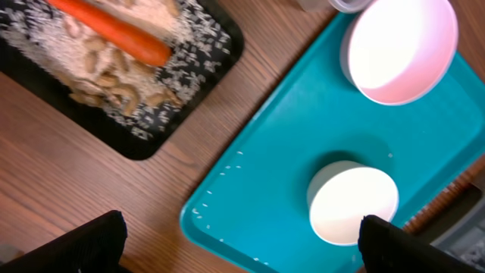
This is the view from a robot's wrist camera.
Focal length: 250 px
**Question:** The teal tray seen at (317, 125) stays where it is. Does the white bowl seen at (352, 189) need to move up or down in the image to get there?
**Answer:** Up.

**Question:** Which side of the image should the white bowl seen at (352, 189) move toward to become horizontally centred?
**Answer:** Left.

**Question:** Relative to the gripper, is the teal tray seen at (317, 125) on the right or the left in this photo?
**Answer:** Right.

